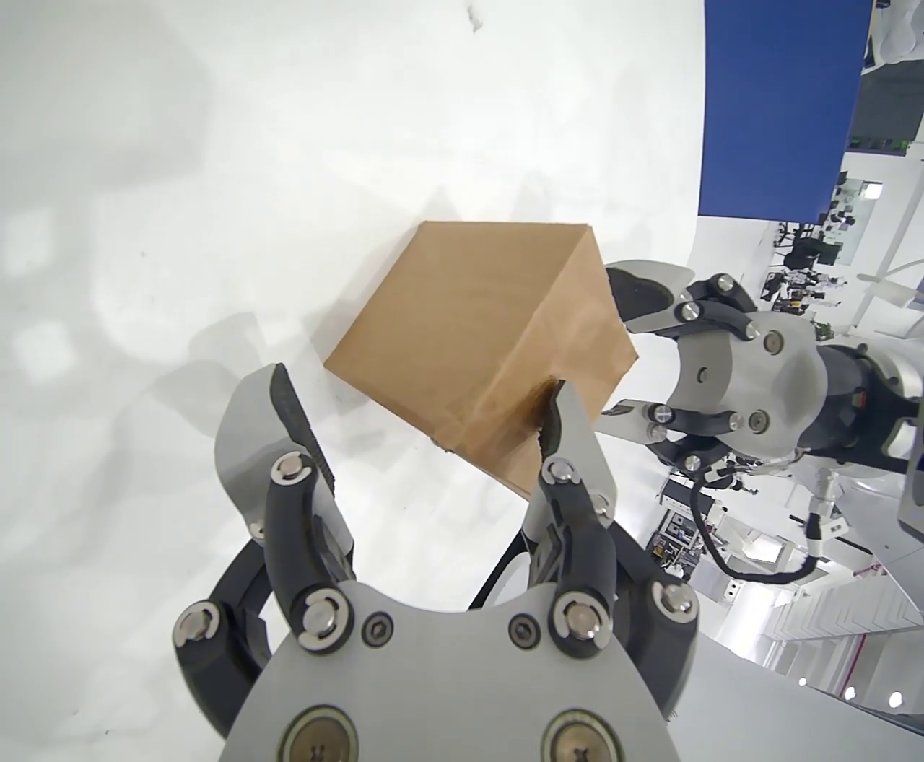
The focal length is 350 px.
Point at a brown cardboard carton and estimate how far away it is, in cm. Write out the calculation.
Location: (463, 342)
Endpoints: (429, 436), (573, 225)
Span in the image = √((573 − 429)² + (436 − 225)²) = 255 px
Physical span ≈ 8.1 cm
Depth = focal length × physical span ÷ span in the image = 350 × 8.1 ÷ 255 = 11.1 cm
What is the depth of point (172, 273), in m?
0.100
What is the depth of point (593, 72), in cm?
19.7
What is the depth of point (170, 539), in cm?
12.5
